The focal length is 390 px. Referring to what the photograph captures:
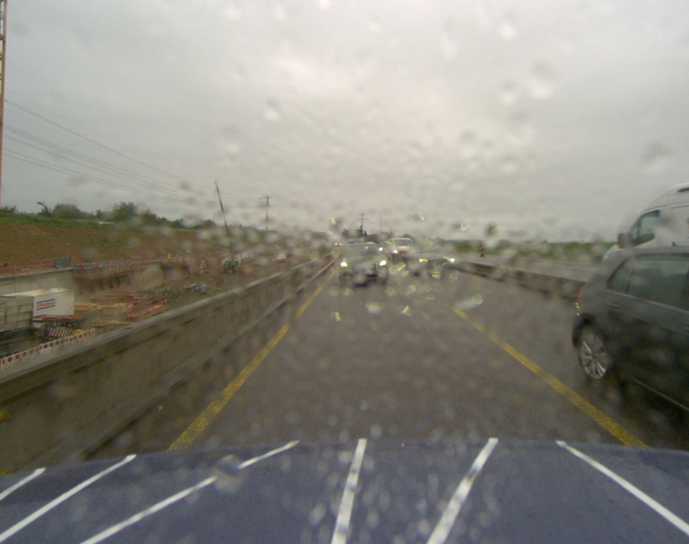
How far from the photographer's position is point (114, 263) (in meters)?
49.3

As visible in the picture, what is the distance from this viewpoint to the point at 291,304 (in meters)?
10.6

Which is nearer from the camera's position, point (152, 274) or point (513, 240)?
point (513, 240)

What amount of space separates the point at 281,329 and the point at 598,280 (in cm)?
550

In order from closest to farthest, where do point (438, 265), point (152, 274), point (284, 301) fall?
point (284, 301)
point (438, 265)
point (152, 274)

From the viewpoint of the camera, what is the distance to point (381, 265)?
14.0 meters

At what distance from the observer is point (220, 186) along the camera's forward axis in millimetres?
66544

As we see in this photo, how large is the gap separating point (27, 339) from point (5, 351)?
1293 millimetres

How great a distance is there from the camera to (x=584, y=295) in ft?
13.3

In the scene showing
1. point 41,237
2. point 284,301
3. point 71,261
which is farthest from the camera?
point 41,237

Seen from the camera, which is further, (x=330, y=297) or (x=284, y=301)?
(x=330, y=297)

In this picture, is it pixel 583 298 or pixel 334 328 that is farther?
pixel 334 328

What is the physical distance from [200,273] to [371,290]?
74.2m

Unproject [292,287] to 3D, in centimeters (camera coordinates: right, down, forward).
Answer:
(-145, 42, 1118)

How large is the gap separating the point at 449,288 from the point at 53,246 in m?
55.5

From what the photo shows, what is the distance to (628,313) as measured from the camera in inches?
157

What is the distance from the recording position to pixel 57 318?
29.6 meters

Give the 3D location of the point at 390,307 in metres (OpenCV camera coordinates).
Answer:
(1.19, 0.87, 9.79)

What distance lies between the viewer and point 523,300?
10.2 meters

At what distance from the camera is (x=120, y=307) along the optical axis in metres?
37.7

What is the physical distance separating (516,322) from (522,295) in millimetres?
4038

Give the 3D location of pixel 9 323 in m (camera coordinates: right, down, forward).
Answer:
(-19.81, 3.00, 24.32)

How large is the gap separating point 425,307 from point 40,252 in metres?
53.9
